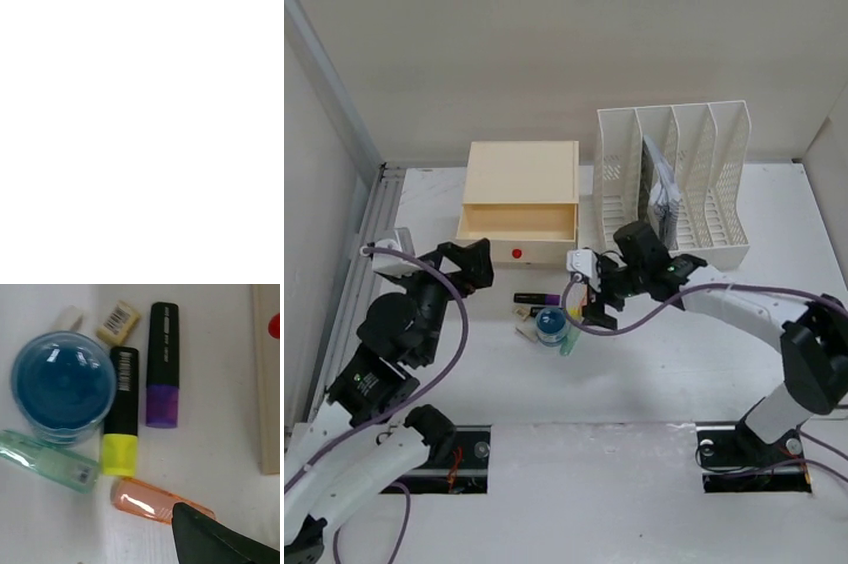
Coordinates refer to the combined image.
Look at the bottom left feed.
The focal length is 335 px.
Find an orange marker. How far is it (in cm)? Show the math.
Position in the image: (161, 503)
Edge pixels: (156, 521), (168, 491)
Span in pixels = √((168 - 156)² + (521 - 491)²) = 32 px
True span ≈ 2.5 cm
Distance = focal length × true span / span in pixels = 335 × 2.5 / 32 = 26.2 cm
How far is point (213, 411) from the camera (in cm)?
28.4
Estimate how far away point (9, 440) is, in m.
0.257
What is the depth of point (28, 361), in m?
0.200
